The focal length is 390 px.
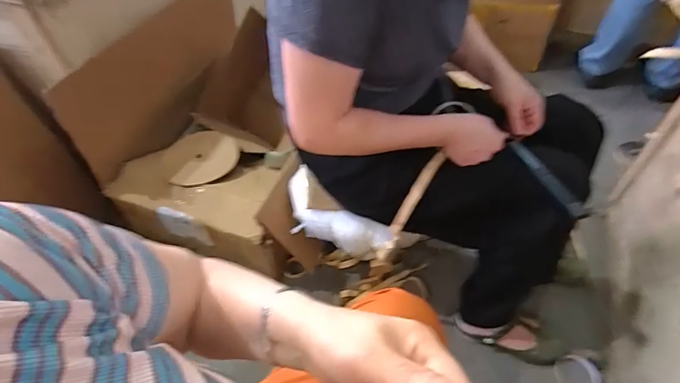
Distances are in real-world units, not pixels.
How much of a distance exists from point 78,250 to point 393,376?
7.36 inches

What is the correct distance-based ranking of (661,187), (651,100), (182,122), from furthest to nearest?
1. (651,100)
2. (182,122)
3. (661,187)

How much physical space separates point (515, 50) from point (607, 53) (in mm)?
333

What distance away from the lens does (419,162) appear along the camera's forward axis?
64.5 centimetres

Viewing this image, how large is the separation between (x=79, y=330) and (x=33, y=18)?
2.857 feet

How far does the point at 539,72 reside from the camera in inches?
68.45

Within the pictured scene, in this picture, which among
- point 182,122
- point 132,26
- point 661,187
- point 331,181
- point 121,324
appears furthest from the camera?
point 182,122

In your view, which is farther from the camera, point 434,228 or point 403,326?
point 434,228

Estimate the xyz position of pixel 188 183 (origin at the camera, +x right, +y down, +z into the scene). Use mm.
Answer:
(-380, -20, 973)

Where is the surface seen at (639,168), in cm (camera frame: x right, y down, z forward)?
(81.3, -6.3, 105.2)

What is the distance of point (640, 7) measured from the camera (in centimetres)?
136.2

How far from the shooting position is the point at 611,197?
1145mm

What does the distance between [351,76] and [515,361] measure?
29.66 inches

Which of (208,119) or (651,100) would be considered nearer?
(208,119)

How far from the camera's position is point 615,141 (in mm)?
1375

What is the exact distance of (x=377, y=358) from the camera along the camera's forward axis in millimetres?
205

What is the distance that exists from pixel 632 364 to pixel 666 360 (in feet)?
0.284

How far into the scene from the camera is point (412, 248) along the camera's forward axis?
1100 millimetres

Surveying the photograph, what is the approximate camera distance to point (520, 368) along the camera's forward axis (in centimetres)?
86.4

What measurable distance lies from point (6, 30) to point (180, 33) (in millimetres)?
389

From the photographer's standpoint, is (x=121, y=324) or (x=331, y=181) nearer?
(x=121, y=324)

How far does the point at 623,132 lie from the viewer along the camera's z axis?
139.4 centimetres

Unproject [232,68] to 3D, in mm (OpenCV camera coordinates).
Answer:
(-326, -374, 1178)
